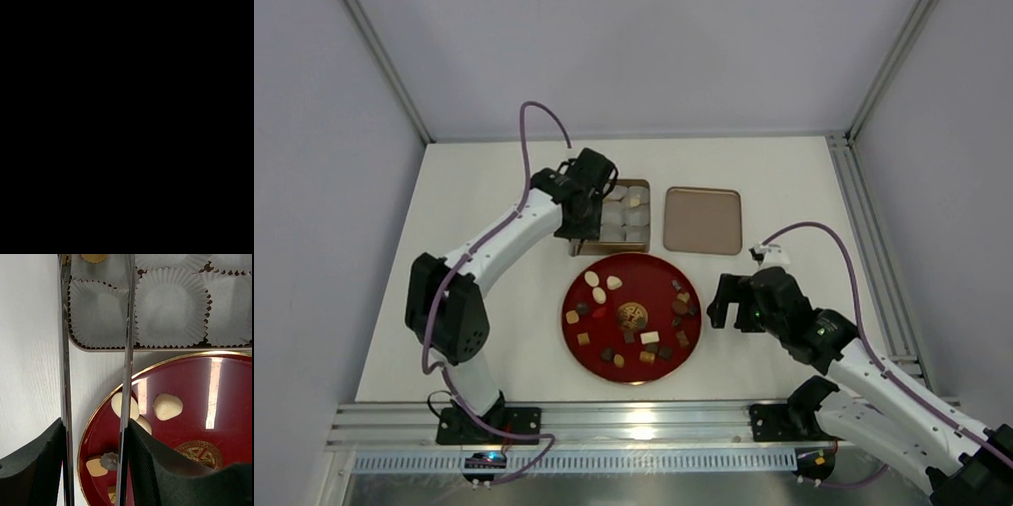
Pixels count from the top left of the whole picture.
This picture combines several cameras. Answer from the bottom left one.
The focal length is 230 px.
How far ahead along the tool axis is the tin near column 176, row 347 from the TCP?
9.6 cm
Which way is the tin near column 176, row 347 from the gripper, left or right?
right
